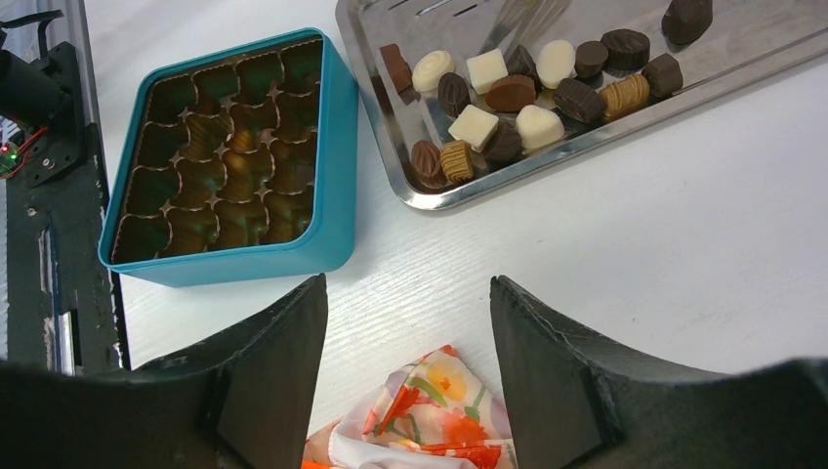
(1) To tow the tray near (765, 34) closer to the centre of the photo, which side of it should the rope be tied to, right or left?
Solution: left
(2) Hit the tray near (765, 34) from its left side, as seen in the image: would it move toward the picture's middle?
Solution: no
